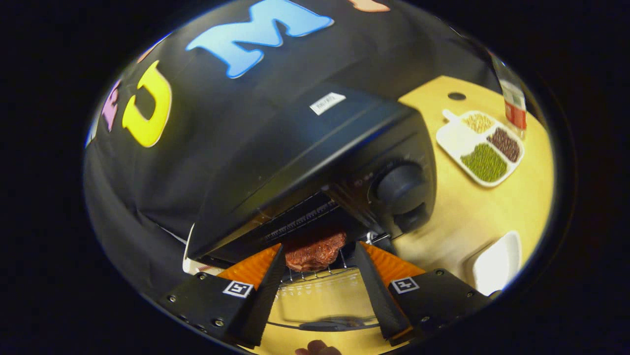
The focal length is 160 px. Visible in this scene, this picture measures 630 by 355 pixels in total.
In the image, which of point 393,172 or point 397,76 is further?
point 397,76

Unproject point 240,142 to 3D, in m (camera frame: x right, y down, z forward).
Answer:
(-0.194, -0.112, 0.363)

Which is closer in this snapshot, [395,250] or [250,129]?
[395,250]

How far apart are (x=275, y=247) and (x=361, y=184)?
0.098 m

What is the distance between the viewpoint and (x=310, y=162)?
84 millimetres

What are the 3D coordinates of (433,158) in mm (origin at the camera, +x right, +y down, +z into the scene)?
(87, -19, 91)

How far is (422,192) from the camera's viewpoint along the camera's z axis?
85mm

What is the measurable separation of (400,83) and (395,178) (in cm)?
41.6

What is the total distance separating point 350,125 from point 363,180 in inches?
1.39

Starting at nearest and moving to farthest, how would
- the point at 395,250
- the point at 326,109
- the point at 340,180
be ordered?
the point at 340,180 < the point at 326,109 < the point at 395,250

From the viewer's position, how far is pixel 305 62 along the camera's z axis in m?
0.261

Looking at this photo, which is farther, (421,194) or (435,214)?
(435,214)

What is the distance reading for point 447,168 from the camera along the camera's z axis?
0.186 meters

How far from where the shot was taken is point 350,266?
0.535ft

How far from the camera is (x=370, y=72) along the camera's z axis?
0.935ft

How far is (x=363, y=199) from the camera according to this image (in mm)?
99

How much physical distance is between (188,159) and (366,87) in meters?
0.549

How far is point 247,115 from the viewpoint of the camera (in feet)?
1.065

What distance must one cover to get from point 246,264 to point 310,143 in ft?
0.357

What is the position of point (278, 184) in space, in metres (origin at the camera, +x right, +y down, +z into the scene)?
(-0.022, 0.002, 0.093)

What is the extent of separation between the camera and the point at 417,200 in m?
0.088

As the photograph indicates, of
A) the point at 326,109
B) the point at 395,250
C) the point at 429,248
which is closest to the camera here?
the point at 326,109

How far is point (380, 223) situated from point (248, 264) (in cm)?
11.8
